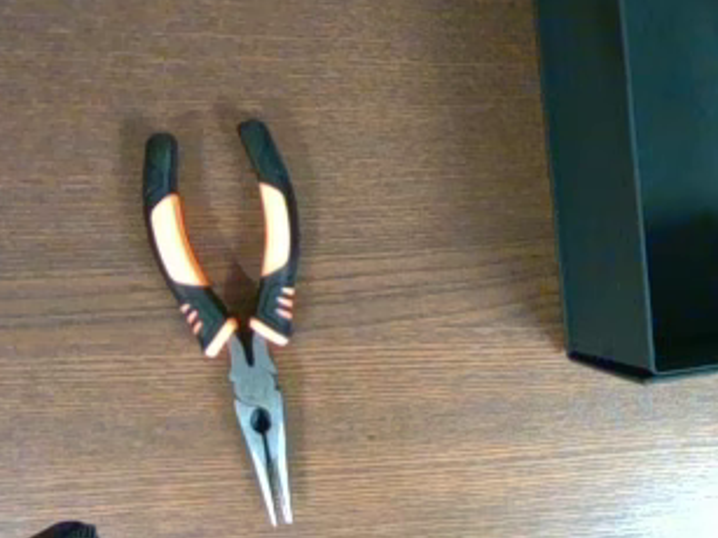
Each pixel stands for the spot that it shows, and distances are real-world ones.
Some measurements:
Determine the distance from point (265, 188) to point (560, 508). No need to be exact. -> 0.19 m
Determine the distance from point (267, 464) to point (447, 464). No need to be exact. -> 0.08 m
Determine the distance from point (256, 307) to point (518, 525). No need to be exact. -> 0.15 m
Need depth of point (267, 464) from the camera. No need to be exact. -> 0.32 m
What's the z-distance of point (518, 525) from the camera? No need to be exact. -> 0.33 m
Camera-to-point (265, 188) range? No need to be exact. -> 0.31 m
What distance is point (50, 487) from the camera at? No need to be exact. -> 0.32 m
